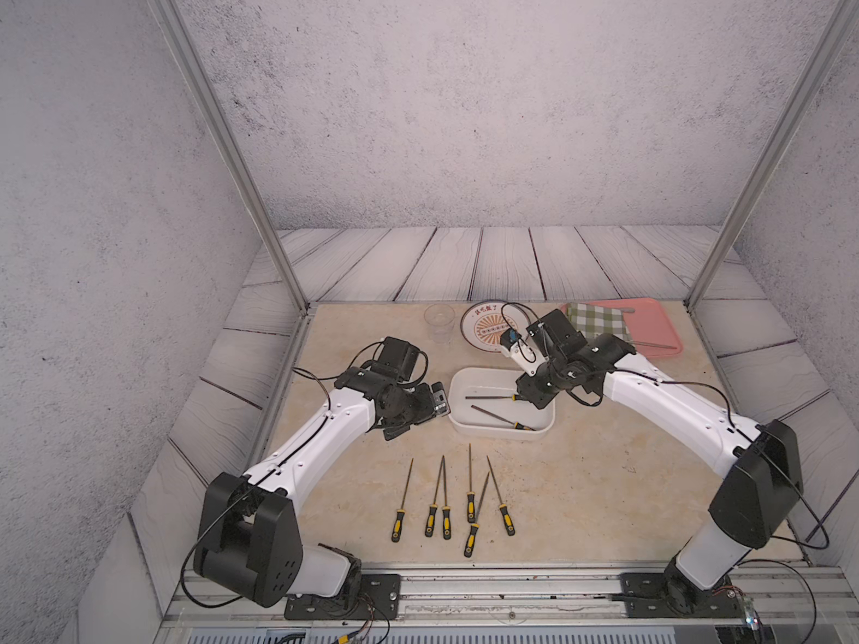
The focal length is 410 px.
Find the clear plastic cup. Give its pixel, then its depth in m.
(439, 319), 1.149 m
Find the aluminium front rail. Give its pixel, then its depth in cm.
(537, 598), 75.9 cm
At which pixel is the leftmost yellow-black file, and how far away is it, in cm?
(398, 529), 82.2 cm
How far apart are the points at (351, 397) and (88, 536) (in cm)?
42.1
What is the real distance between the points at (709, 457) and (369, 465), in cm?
68.5
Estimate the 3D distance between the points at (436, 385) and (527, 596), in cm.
42.2
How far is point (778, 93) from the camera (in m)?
0.841
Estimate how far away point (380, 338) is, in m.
1.160
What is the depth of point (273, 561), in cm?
41.3
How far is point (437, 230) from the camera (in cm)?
109.0
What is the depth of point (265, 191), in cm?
99.8
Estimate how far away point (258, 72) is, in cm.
80.7
